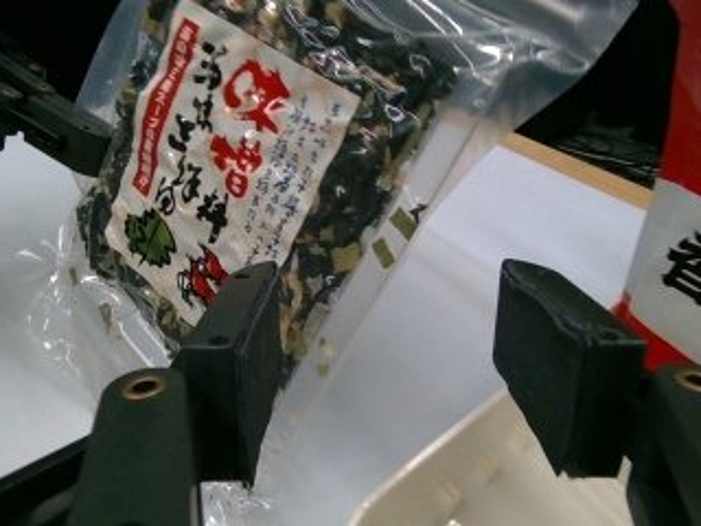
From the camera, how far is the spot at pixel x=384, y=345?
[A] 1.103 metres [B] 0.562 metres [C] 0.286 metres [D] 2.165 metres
[C] 0.286 metres

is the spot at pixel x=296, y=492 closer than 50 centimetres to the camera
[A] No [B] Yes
[B] Yes

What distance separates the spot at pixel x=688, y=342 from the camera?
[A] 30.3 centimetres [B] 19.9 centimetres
[B] 19.9 centimetres

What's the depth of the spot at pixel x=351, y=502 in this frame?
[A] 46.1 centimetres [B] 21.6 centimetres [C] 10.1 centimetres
[B] 21.6 centimetres

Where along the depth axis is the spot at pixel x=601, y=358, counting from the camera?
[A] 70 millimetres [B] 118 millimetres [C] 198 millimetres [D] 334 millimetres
[A] 70 millimetres

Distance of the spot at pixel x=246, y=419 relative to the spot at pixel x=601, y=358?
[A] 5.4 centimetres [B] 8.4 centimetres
[A] 5.4 centimetres

